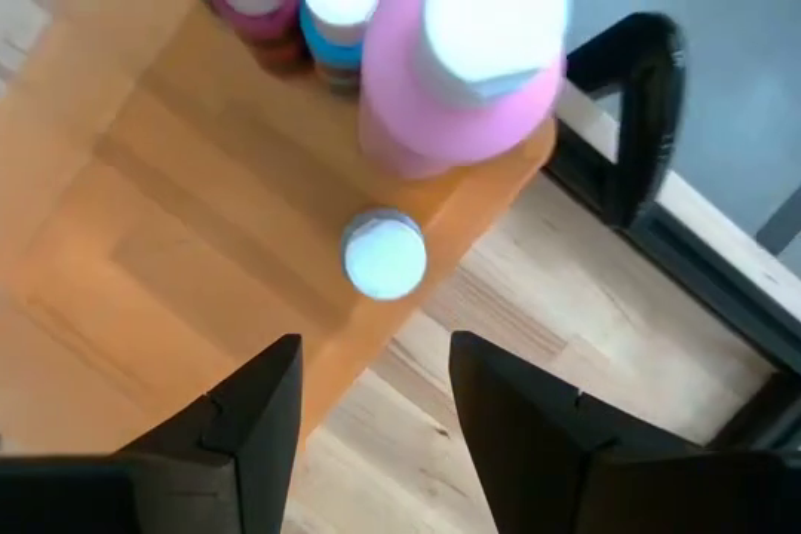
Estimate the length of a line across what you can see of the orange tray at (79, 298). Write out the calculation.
Real size ≈ 24.3 cm
Opposite edges: (3, 96), (382, 346)
Size in pixels = √((382 − 3)² + (346 − 96)²) = 454 px
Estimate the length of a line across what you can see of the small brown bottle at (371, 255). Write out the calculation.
Real size ≈ 2.9 cm
Opposite edges: (341, 255), (426, 255)
Size in pixels = 426 − 341 = 85 px
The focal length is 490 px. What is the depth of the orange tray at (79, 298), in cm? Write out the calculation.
Distance = focal length × real size ÷ size in pixels = 490 × 24.3 ÷ 454 = 26.2 cm
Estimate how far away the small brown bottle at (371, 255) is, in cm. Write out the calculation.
Distance = focal length × real size ÷ size in pixels = 490 × 2.9 ÷ 85 = 16.7 cm
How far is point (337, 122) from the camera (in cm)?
25.5
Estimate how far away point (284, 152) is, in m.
0.258
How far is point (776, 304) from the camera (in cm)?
23.9
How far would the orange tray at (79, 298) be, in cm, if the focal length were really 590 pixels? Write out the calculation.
Distance = focal length × real size ÷ size in pixels = 590 × 24.3 ÷ 454 = 31.6 cm
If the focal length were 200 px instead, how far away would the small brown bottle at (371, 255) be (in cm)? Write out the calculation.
Distance = focal length × real size ÷ size in pixels = 200 × 2.9 ÷ 85 = 6.8 cm
